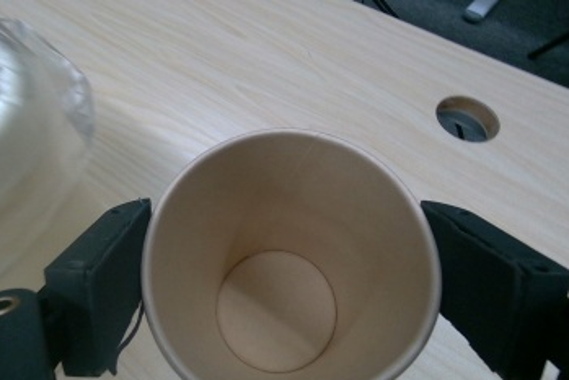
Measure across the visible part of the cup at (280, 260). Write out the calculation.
Physical size ≈ 6.5 cm
Endpoints: (144, 260), (437, 260)
Apparent size = 437 − 144 = 293 px
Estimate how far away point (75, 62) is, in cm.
31.8
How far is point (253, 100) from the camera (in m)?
0.29
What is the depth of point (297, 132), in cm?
9.1
